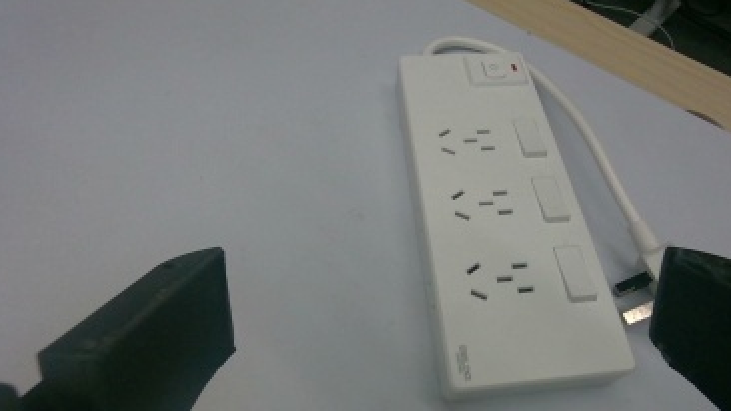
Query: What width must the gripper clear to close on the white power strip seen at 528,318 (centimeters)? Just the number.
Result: 8.7
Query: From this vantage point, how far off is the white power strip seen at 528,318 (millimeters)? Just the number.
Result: 200
